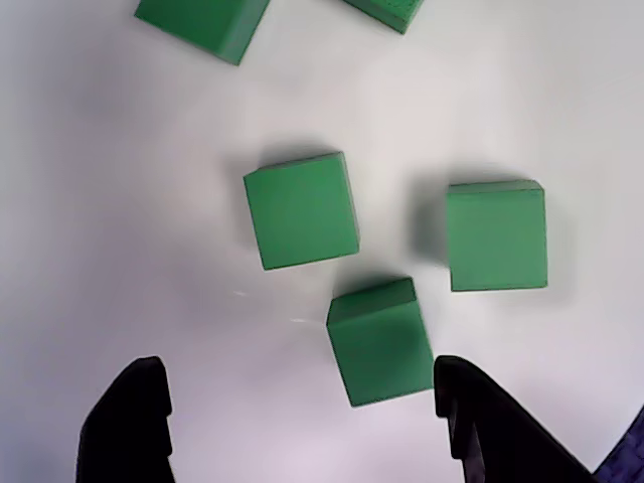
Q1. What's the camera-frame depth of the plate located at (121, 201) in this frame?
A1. approximately 130 mm

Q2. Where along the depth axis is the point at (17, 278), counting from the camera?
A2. approximately 132 mm

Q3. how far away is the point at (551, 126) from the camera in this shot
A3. approximately 131 mm

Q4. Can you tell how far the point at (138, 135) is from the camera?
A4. approximately 127 mm

